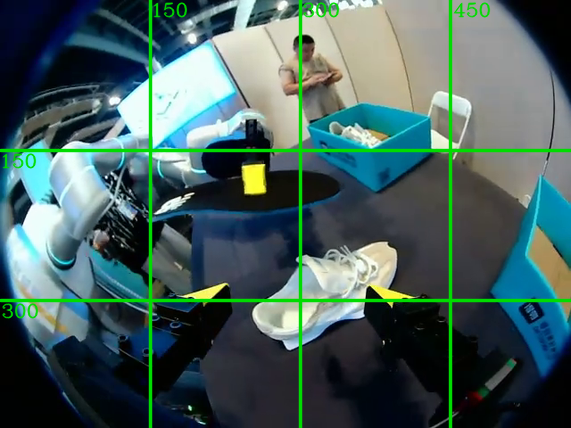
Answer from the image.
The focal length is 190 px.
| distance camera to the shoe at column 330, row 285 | 23 cm |
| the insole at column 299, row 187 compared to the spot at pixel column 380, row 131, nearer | The insole at column 299, row 187 |
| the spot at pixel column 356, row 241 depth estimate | 43 cm |
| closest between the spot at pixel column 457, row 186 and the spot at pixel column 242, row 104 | The spot at pixel column 457, row 186 |
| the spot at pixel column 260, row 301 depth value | 41 cm |
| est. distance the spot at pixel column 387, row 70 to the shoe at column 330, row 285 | 254 cm |
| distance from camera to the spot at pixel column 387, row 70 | 155 cm |
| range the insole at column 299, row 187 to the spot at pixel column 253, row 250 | 36 cm |
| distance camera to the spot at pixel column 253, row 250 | 53 cm |
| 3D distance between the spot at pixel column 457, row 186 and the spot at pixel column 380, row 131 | 44 cm |
